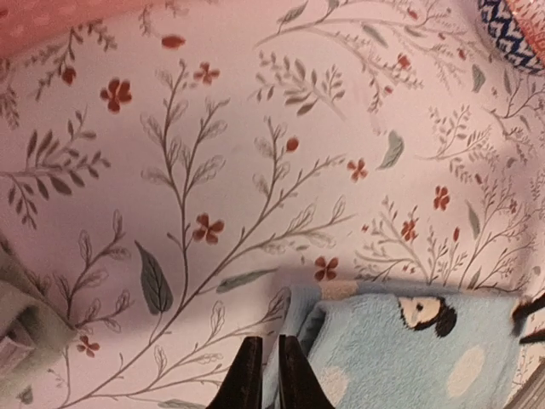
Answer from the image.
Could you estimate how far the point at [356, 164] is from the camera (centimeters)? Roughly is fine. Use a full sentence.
The z-distance from the camera to the point at [356, 164] is 15 centimeters.
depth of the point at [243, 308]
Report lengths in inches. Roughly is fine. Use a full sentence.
The point at [243, 308] appears at a camera distance of 5 inches.
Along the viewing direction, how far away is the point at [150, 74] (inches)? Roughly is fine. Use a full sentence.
The point at [150, 74] has a depth from the camera of 5 inches.
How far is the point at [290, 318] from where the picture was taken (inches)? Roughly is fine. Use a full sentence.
Measured from the camera, the point at [290, 318] is 5 inches away.
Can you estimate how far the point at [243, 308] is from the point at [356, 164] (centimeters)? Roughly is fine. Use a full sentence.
The distance of the point at [356, 164] from the point at [243, 308] is about 9 centimeters.
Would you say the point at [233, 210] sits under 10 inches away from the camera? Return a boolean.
True
